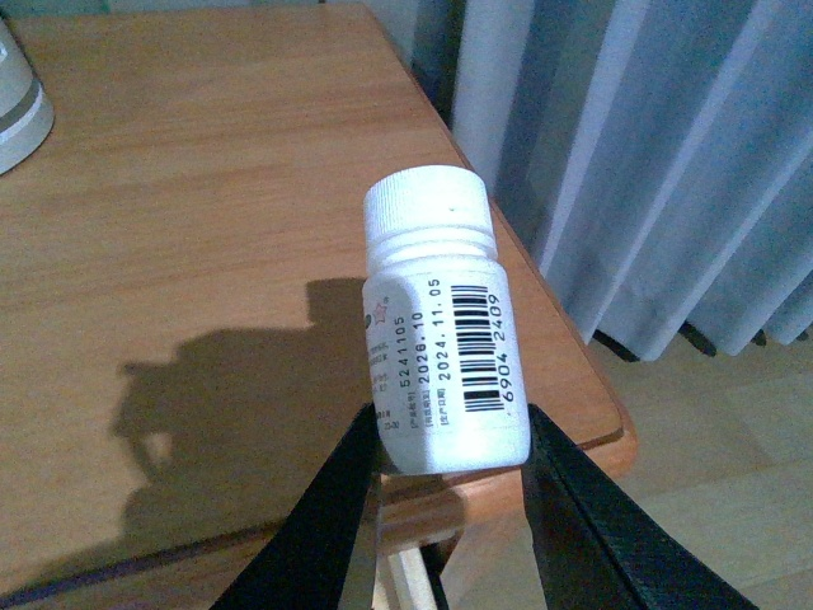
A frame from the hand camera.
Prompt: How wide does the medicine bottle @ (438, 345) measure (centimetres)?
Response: Roughly 2.7 centimetres.

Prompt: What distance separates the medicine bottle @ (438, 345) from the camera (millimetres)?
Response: Roughly 86 millimetres.

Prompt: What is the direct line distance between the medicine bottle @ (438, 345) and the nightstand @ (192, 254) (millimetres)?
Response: Roughly 161 millimetres.

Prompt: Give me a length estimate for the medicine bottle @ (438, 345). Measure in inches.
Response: Roughly 2.2 inches.

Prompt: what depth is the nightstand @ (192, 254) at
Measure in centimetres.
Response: Roughly 21.2 centimetres.

